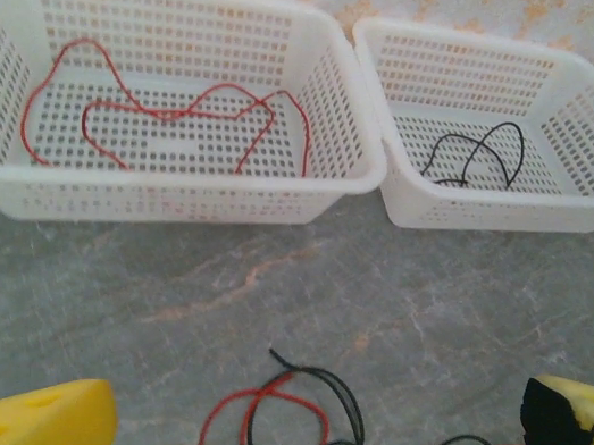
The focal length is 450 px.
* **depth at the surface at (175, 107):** 49.6 cm
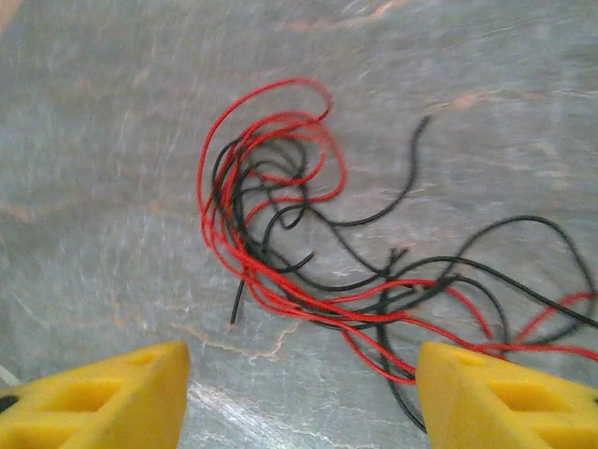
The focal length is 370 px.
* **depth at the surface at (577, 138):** 24.8 cm
